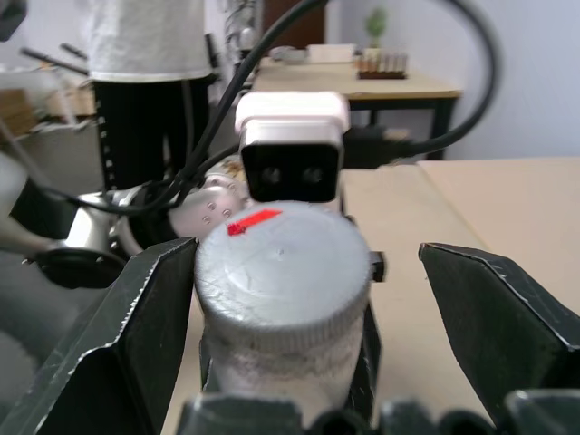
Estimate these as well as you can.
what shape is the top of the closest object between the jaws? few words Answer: round, flat disc
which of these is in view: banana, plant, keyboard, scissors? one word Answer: Plant
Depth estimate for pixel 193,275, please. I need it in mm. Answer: 93
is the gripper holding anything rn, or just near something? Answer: The jaws are open around a container with a grey lid, and they don't look clamped on it.
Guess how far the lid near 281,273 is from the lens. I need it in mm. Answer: 87
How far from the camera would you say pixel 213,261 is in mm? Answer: 92
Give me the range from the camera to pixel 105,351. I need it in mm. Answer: 56
